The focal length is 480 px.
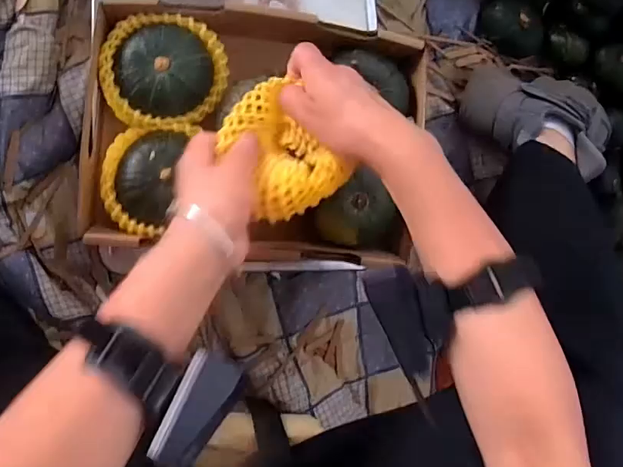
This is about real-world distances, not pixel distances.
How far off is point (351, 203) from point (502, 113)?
270 mm

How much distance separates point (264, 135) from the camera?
0.38 meters

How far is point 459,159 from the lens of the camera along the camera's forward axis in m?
0.62

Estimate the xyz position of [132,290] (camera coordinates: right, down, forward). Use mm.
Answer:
(-107, 33, 267)

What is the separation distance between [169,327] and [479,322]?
187 mm

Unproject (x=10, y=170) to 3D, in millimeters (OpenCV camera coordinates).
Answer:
(-319, -79, 438)

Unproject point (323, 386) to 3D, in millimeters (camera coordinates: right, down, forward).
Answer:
(20, 191, 581)

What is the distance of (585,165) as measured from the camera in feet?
1.62

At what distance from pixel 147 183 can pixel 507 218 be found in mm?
417

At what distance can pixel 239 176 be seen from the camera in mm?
326

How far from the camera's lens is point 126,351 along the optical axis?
24.1cm

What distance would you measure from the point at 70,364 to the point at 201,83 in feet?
0.88

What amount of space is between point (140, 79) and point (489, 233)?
0.984ft

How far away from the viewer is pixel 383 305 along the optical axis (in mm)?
289

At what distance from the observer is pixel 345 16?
472mm

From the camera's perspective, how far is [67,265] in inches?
19.09

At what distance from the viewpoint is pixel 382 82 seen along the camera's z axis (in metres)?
0.43
